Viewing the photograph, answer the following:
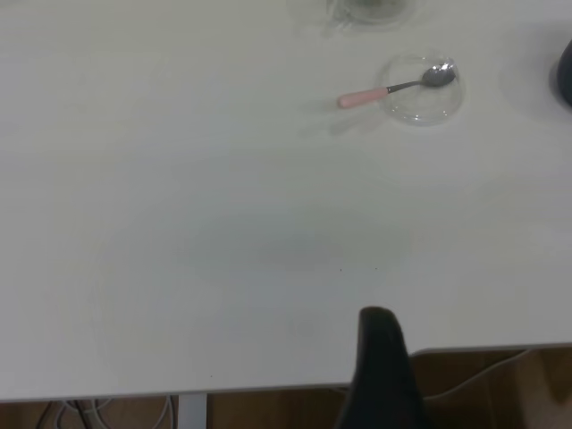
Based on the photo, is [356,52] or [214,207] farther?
[356,52]

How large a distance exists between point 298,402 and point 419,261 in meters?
0.755

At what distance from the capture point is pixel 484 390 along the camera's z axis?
1158mm

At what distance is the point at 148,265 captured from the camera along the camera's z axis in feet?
1.627

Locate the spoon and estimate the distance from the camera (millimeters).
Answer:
(393, 88), 570 millimeters

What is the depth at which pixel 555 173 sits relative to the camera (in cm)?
52.7

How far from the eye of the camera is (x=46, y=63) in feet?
1.945

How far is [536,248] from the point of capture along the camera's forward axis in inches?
19.53

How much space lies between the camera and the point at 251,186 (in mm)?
528

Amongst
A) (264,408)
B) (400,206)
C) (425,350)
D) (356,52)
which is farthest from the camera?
(264,408)

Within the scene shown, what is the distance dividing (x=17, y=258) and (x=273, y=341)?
0.245m

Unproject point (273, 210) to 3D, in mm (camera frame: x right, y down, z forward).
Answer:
(-17, -10, 517)

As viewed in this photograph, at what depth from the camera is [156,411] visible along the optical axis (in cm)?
117.9

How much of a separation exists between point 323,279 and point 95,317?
0.201 metres

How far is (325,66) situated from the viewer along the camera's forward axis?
0.586m

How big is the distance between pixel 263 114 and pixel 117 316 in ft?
0.797

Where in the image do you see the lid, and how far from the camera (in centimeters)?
[423, 90], 56.9 centimeters

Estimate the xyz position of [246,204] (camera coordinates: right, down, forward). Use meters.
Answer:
(-0.044, -0.016, 0.520)

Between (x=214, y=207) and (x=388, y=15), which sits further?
(x=388, y=15)
